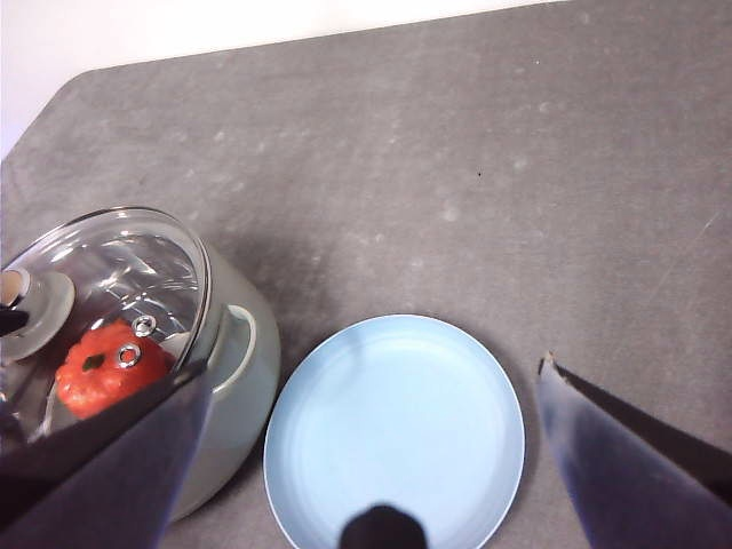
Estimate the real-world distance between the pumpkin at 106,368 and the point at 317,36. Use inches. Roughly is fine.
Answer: About 23 in.
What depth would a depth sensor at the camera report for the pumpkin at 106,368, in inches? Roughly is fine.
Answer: Roughly 15 in.
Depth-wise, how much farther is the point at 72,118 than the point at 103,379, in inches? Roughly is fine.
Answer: Close to 19 in.
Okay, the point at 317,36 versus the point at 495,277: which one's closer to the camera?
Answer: The point at 495,277 is in front.
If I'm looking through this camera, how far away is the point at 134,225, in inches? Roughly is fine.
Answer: 17 in from the camera.
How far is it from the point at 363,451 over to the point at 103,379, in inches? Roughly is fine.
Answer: Close to 8 in.
